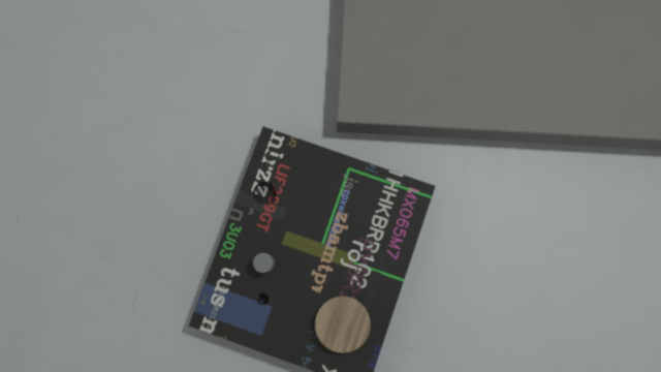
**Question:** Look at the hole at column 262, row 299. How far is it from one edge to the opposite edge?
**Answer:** 0.2 inches

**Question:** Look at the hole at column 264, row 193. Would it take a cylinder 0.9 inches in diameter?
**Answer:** nope

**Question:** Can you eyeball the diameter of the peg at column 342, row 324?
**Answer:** 0.9 inches

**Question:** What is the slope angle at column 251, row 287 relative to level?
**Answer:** 0°

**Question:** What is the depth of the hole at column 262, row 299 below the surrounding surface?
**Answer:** 0.3 inches

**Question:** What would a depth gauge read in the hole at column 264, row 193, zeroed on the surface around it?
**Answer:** 0.3 inches

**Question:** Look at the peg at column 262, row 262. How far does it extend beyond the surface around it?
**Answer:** 0.4 inches

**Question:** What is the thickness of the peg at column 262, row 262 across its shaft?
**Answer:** 0.3 inches

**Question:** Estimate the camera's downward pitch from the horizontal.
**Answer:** 83°

